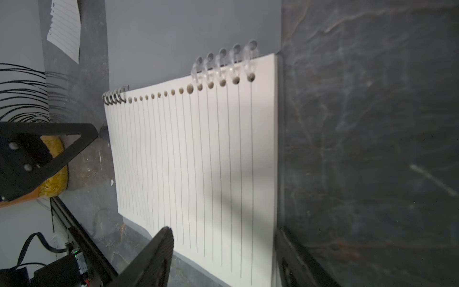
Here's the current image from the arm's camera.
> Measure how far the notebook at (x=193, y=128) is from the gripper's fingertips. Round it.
3 in.
